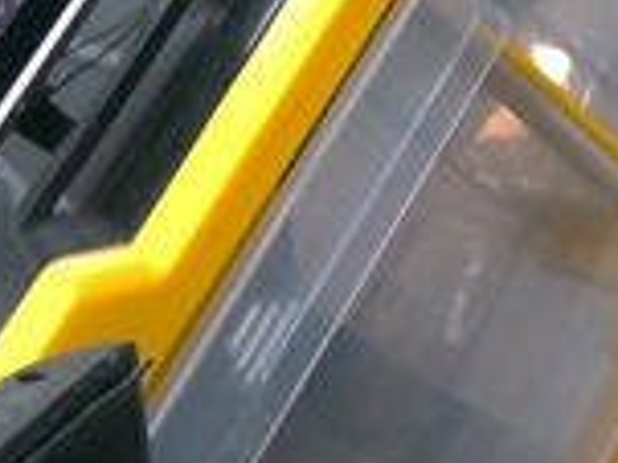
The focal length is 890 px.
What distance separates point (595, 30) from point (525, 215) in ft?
0.12

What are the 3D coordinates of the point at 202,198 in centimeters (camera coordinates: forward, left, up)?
(12.8, 1.4, 0.4)

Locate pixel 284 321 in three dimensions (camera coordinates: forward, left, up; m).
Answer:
(0.122, 0.003, -0.012)

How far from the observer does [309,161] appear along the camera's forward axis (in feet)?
0.42

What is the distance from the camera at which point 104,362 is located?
0.289 ft

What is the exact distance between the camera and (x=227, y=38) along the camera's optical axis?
172 mm

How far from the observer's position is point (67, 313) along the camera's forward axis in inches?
4.78

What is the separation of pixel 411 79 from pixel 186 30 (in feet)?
0.23

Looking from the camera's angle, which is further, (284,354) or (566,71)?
(566,71)

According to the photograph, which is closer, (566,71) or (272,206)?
(272,206)

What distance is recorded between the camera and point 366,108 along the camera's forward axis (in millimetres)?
129

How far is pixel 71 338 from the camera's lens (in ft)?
0.40

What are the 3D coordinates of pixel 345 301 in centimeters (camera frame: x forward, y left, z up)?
(12.3, -0.5, -1.0)

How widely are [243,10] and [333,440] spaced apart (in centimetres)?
8.0

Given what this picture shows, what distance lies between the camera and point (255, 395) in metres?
0.12

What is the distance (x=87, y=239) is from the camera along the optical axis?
0.15 meters

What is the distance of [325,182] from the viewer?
12.6 cm

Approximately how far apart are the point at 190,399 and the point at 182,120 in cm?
6.6

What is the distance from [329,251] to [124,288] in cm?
2.7

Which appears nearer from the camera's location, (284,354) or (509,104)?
(284,354)

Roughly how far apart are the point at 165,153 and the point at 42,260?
1.19 inches
